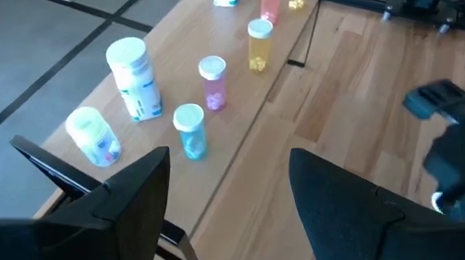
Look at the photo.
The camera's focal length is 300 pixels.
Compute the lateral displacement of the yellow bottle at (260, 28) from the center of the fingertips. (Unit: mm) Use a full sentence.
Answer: With respect to the gripper tips, the lateral displacement of the yellow bottle at (260, 28) is 45 millimetres to the right.
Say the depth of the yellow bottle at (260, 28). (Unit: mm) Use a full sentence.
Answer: The yellow bottle at (260, 28) is at a depth of 326 millimetres.
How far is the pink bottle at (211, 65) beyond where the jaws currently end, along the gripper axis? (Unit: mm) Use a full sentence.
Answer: Along the tool axis, the pink bottle at (211, 65) sits beyond the tool tip by 198 millimetres.
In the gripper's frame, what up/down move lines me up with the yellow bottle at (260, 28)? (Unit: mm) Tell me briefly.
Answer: It's 29 millimetres up in the gripper's frame.
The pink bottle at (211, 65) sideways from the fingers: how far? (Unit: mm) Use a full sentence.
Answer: The arm's lateral step to align the jaws with the pink bottle at (211, 65) is 8 millimetres to the left.
